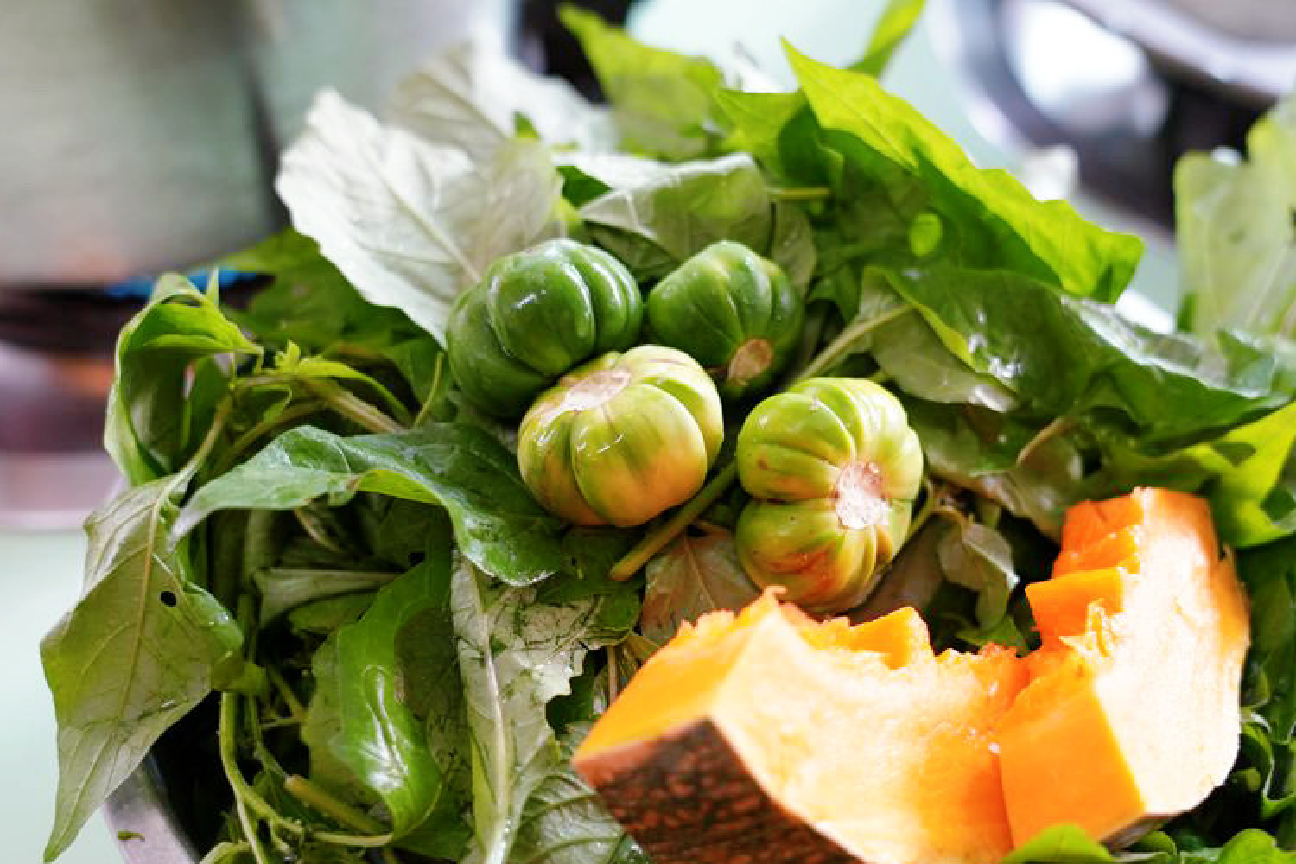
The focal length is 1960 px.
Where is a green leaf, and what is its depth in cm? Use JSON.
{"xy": [503, 738], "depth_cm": 52.0}
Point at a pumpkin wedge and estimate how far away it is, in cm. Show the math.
Location: (804, 752)
Edges: (574, 756), (996, 756)
Apparent size = 996 - 574 = 422 px
Actual size ≈ 10.5 cm
Distance from the camera = focal length · actual size / apparent size = 1960 · 10.5 / 422 = 48.8 cm
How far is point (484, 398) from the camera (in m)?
0.562
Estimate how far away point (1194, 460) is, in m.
0.589
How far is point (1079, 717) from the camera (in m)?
0.491
